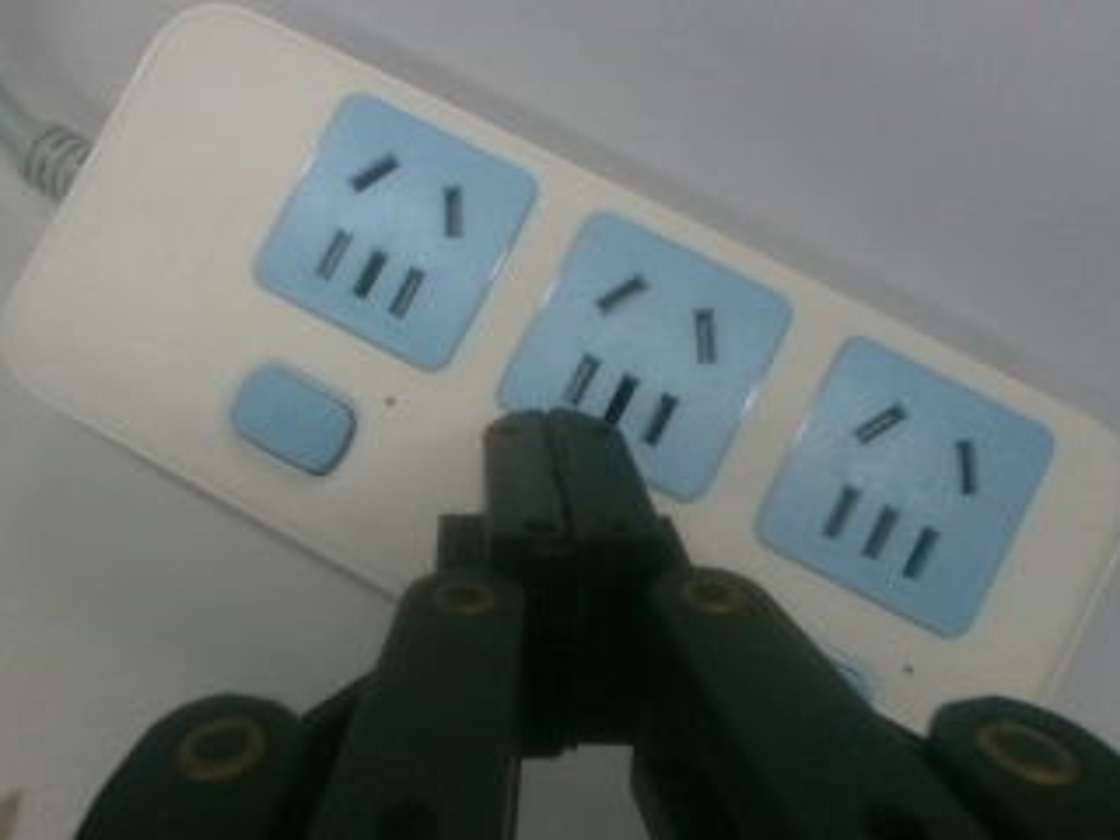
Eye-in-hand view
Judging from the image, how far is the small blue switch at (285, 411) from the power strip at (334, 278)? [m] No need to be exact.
0.02 m

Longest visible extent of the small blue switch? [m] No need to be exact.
0.02 m

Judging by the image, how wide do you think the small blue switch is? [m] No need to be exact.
0.01 m

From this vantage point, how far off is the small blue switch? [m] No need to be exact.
0.11 m

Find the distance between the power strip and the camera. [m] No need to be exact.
0.11 m

